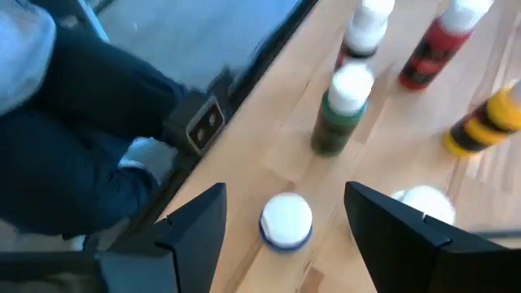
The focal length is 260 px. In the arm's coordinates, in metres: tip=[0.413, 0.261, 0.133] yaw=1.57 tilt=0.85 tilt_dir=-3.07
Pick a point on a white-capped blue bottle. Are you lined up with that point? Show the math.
White-capped blue bottle: at (285, 221)
Spot straight below the gripper: (290, 212)
Offset right in the image ≈ -0.004 m
Offset up in the image ≈ -0.004 m
Image right, in the arm's axes = (cos(yaw), sin(yaw)) = (cos(1.57), sin(1.57)) = (0.001, 1.000)
Image up, in the arm's axes = (-sin(yaw), cos(yaw)) = (-1.000, 0.001)
Move = offset right · image right + offset up · image up = -0.004 · (0.001, 1.000) + (-0.004) · (-1.000, 0.001) = (0.004, -0.004) m
New position = tip + move = (0.413, 0.261) + (0.004, -0.004) = (0.417, 0.257) m
Length of the move = √(0.004² + (-0.004)²) = 0.006 m
Lined up (within 0.02 m)? 0.006 < 0.02, so yes
